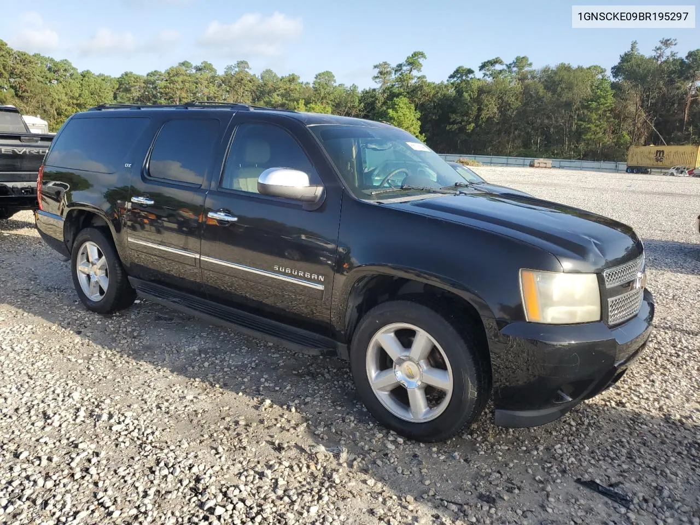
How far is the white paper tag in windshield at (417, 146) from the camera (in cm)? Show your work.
Edge pixels: (405, 142), (432, 150)
Real span ~ 22.9 cm
Span in pixels = sqrt((432 - 405)**2 + (150 - 142)**2) = 28 px
Focal length ~ 510 px
Depth = focal length * real span / span in pixels = 510 * 22.9 / 28 = 417.1 cm
